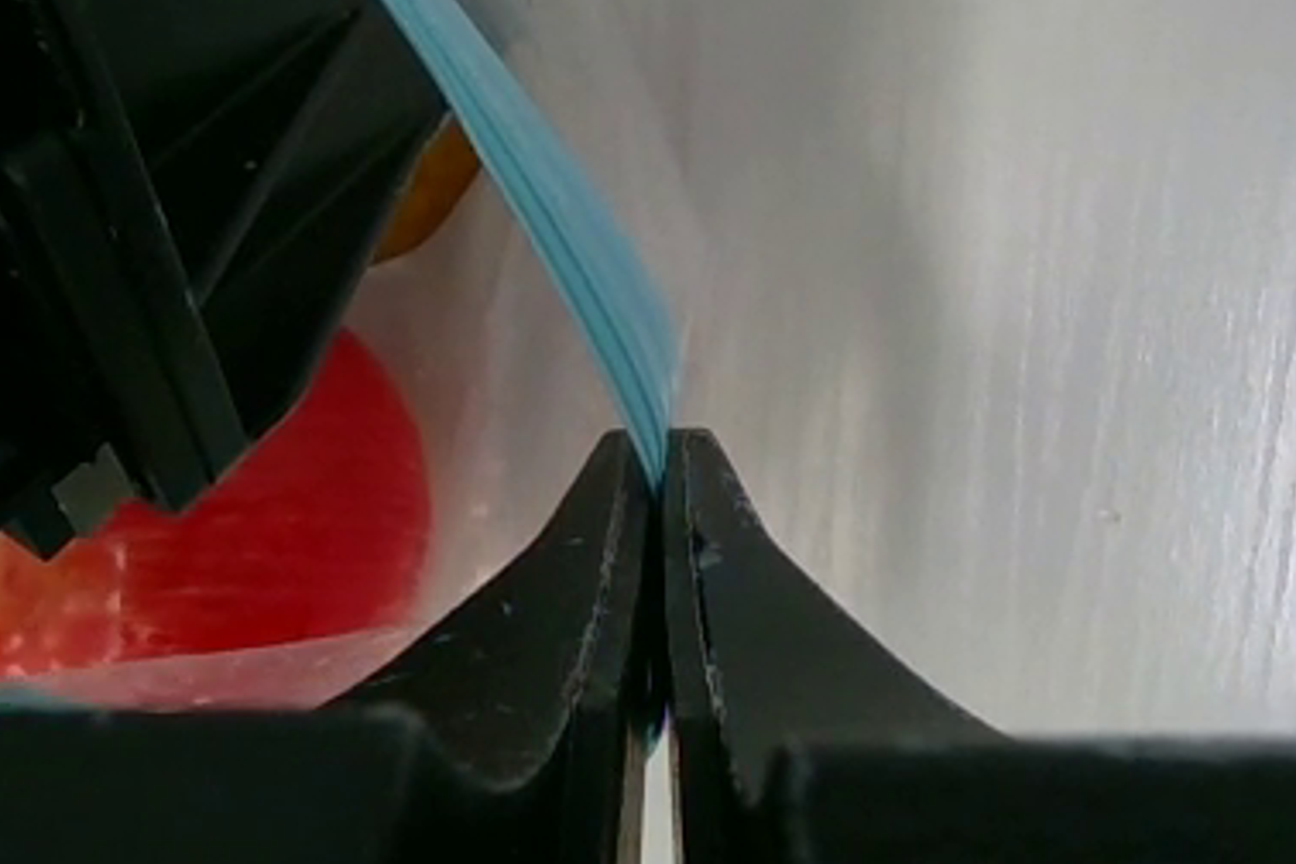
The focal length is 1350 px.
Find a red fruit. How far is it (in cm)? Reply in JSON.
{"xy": [303, 546], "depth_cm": 20.5}
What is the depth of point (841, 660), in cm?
8.6
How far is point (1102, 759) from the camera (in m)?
0.034
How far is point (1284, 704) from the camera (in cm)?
20.7
